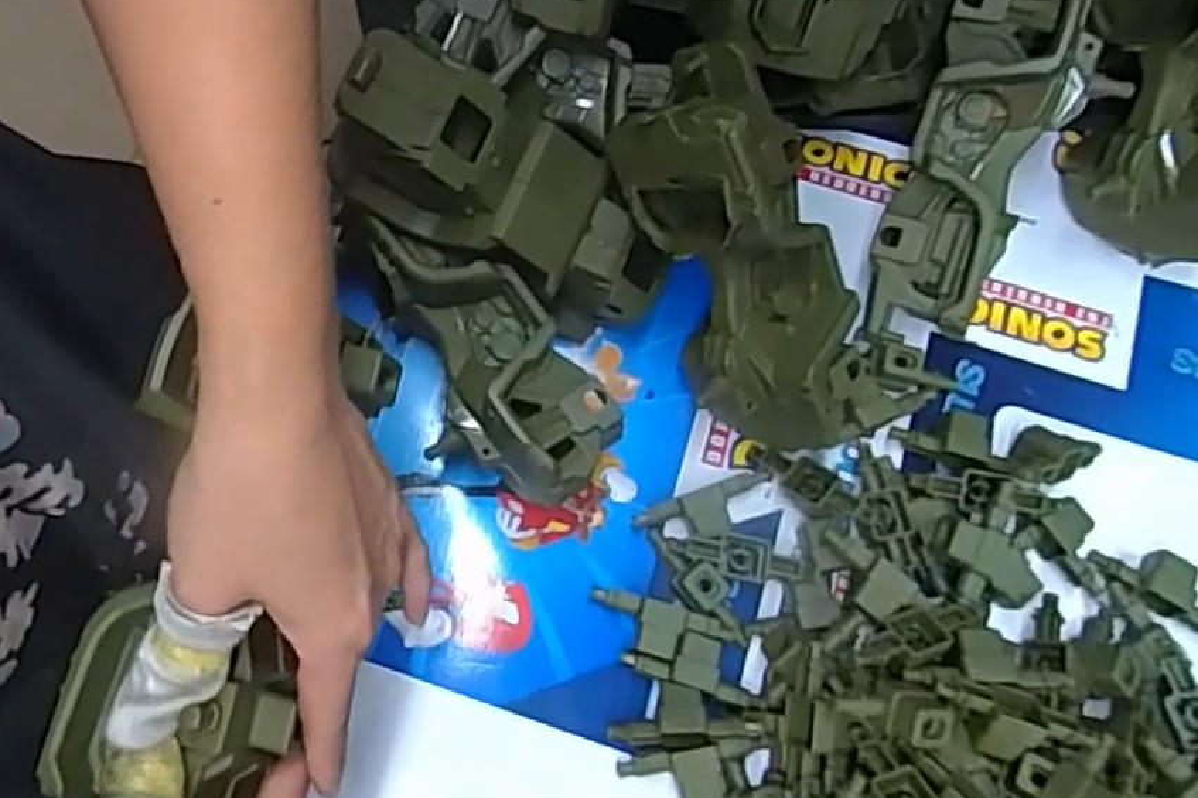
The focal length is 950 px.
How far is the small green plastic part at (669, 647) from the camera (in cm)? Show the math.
Edges: (596, 599), (740, 627)
Actual size ≈ 6.9 cm
Apparent size = √((740 - 596)² + (627 - 599)²) = 147 px
Distance from the camera = focal length × actual size / apparent size = 950 × 6.9 / 147 = 44.6 cm
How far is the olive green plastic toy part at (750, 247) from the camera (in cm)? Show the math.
Edges: (676, 56), (827, 448)
Actual size ≈ 19.0 cm
Apparent size = √((827 - 676)² + (448 - 56)²) = 420 px
Distance from the camera = focal length × actual size / apparent size = 950 × 19.0 / 420 = 43.0 cm
